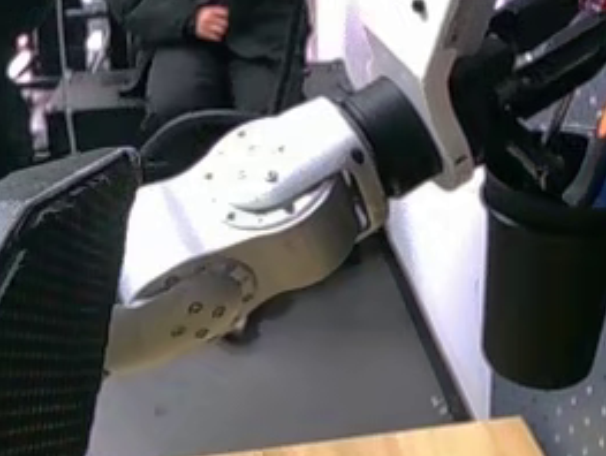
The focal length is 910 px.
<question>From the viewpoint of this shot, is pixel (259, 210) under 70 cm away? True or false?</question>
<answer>true</answer>
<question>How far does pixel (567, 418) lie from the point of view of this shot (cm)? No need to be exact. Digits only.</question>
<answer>70</answer>
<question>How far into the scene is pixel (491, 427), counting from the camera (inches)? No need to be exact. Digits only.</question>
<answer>29</answer>
